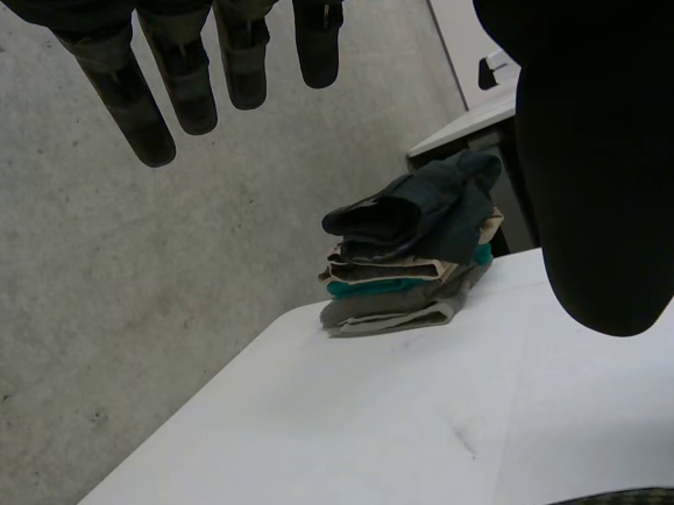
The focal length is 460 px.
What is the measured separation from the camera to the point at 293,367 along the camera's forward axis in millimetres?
686

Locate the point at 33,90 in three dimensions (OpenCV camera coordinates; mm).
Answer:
(-450, -240, 675)

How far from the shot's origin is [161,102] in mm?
859

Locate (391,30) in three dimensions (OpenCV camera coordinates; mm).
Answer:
(233, -946, 1972)

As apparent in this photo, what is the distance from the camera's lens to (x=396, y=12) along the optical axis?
6.785ft

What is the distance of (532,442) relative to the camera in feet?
1.155

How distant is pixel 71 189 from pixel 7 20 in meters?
0.258

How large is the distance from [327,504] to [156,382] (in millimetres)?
437

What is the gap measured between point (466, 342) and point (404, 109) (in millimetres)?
1514

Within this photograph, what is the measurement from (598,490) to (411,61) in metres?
2.064

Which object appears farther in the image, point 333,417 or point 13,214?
point 13,214

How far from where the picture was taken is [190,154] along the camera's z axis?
2.927 feet

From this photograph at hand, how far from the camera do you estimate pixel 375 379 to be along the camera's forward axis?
54.4cm

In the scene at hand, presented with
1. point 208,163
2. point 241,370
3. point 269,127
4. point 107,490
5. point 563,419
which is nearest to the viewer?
point 563,419

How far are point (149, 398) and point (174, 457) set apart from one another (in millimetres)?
151

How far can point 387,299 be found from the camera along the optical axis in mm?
653

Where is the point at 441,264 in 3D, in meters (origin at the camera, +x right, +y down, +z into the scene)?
(0.132, 0.016, 0.579)

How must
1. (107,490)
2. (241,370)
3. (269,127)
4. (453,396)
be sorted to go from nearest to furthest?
(453,396) < (107,490) < (241,370) < (269,127)

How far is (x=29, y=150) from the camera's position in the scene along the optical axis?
0.649 m

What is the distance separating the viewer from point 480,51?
7.900ft

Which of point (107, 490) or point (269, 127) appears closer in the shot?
point (107, 490)

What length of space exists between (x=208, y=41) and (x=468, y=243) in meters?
0.767

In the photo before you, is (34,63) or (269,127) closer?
(34,63)
